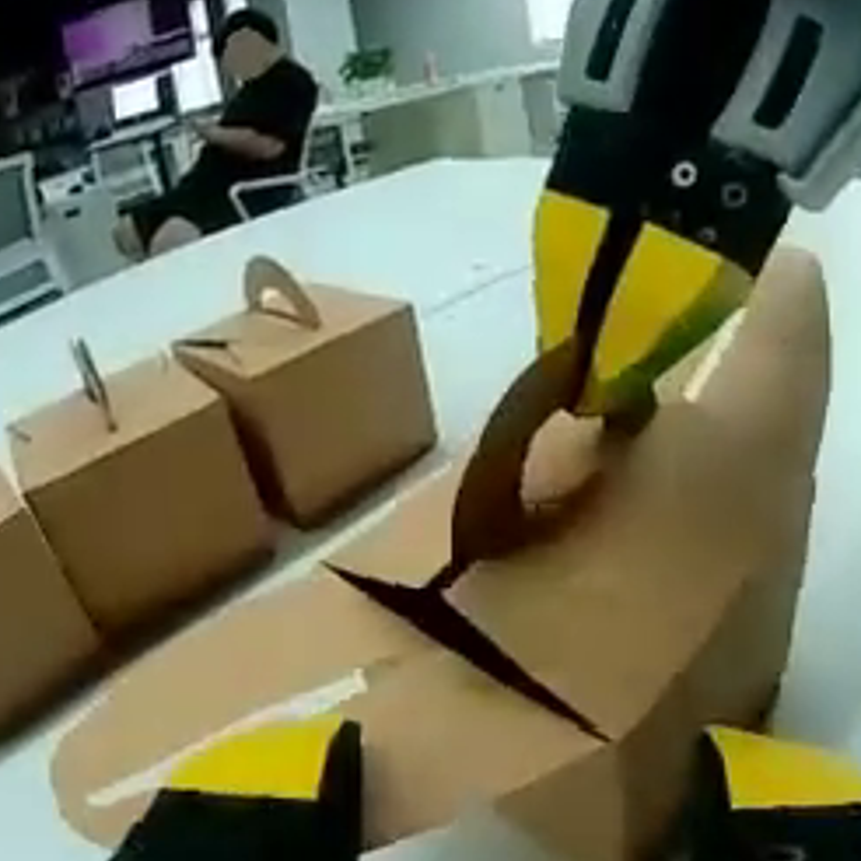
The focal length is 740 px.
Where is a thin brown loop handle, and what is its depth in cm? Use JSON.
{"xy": [267, 281], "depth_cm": 35.2}
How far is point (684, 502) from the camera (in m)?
0.173
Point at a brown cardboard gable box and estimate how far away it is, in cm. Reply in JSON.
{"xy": [138, 484], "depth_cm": 27.8}
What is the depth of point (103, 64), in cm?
259.4
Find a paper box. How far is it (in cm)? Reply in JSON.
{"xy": [316, 369], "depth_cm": 33.2}
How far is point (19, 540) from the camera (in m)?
0.238
